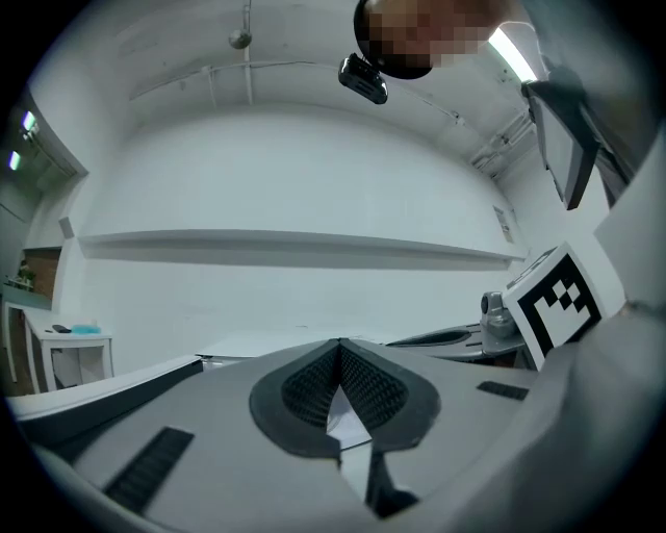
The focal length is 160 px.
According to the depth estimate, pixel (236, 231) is 26 in from the camera.
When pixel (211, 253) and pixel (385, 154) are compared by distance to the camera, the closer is pixel (211, 253).
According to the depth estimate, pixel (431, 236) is 36 in from the camera.
